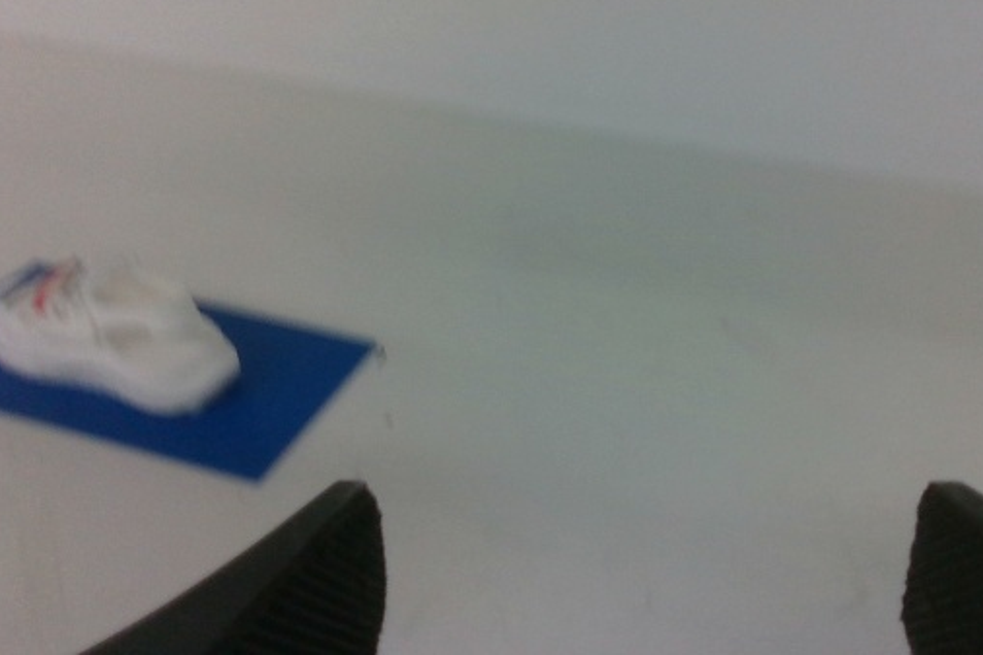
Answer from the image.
Horizontal alignment with the shoe at 109,335 requires moving which way, left or right?
=> left
How far forward is the shoe at 109,335, measured from the fingertips along where the gripper points (centimetres)? Roughly is fine.
=> about 26 cm
